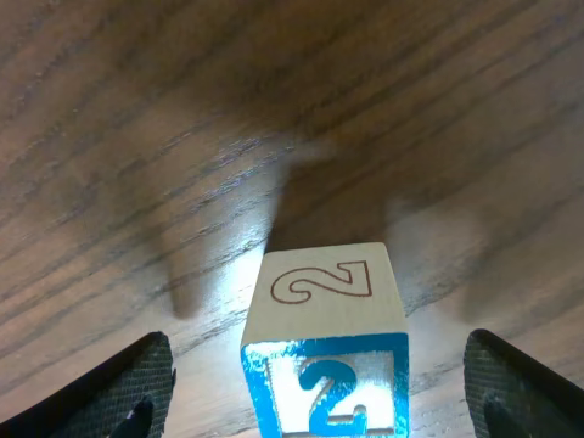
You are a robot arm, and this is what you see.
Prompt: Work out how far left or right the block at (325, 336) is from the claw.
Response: 0.1 in to the right.

